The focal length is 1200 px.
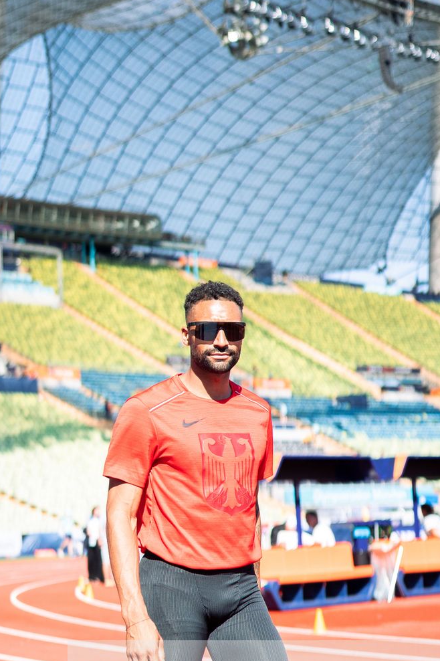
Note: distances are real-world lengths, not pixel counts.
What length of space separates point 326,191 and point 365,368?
22.0 m

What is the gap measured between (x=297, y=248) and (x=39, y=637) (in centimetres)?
6605

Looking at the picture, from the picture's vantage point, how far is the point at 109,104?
2493 inches

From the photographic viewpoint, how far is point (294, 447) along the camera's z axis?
44164 millimetres

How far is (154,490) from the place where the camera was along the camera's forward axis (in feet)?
14.3

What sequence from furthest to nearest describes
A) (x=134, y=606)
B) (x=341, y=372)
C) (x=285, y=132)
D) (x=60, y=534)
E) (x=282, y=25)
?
(x=285, y=132), (x=341, y=372), (x=282, y=25), (x=60, y=534), (x=134, y=606)

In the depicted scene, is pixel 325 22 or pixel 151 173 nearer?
pixel 325 22

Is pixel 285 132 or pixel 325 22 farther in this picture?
pixel 285 132

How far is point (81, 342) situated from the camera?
51294 mm

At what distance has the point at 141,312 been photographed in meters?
57.6

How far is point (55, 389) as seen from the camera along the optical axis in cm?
4483

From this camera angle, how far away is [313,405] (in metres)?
50.3

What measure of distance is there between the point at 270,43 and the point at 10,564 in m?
33.7

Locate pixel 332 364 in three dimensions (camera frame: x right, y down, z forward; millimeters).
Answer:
(5359, 1636, 57010)

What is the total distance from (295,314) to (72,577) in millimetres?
38099

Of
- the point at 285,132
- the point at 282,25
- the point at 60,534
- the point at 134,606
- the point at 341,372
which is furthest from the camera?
the point at 285,132

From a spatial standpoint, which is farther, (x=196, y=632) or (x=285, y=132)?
(x=285, y=132)

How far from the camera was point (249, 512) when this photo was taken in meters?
4.37

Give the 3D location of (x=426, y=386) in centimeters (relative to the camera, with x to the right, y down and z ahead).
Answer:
(982, 264, 5662)

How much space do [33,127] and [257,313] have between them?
1539 centimetres

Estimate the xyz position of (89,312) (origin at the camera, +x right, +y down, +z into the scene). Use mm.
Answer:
(-5953, -822, 55720)

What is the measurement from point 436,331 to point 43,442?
1223 inches

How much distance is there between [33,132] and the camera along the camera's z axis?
64.5 meters
